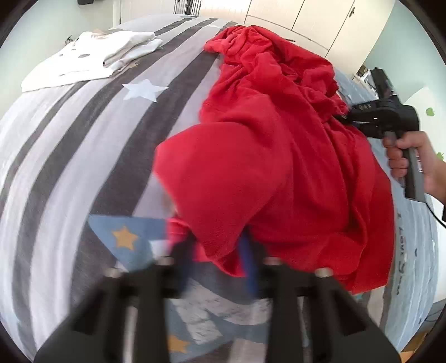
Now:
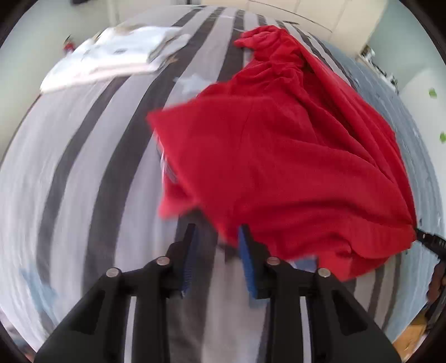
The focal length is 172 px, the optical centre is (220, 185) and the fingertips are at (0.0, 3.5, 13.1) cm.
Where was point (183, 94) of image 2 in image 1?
[123, 101]
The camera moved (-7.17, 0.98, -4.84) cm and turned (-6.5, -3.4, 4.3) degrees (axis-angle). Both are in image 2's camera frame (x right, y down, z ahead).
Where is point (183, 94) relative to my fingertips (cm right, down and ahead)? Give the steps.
In image 1: (123, 101)
Lens distortion: too large to triangulate
Depth ≈ 22.4 cm
Right of the camera ≈ -5.5 cm
Down from the camera ≈ -13.4 cm
From the fingertips = (right, down, depth) − fingertips = (-5.5, -13.4, 22.4) − (0.0, 3.5, 13.1) = (-5.5, -16.9, 9.3) cm
Between the fingers? no
